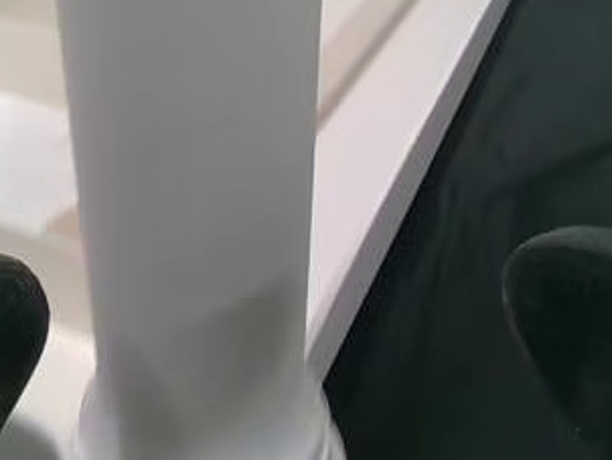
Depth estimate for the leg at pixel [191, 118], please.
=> 9.2cm
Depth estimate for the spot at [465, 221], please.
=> 27.2cm
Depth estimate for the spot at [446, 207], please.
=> 27.7cm
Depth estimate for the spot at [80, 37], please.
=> 9.0cm
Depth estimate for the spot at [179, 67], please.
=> 8.9cm
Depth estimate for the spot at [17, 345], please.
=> 8.7cm
